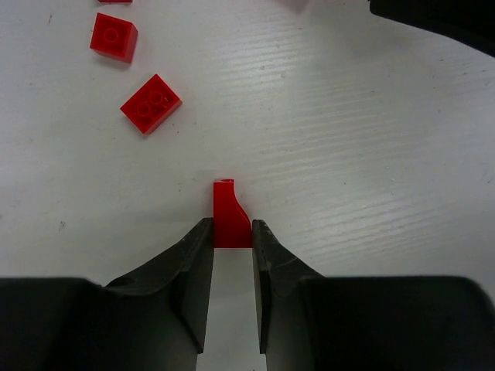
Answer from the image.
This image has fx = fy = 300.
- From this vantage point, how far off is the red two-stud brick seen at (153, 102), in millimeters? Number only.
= 139
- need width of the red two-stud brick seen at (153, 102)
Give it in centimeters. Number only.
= 2.3
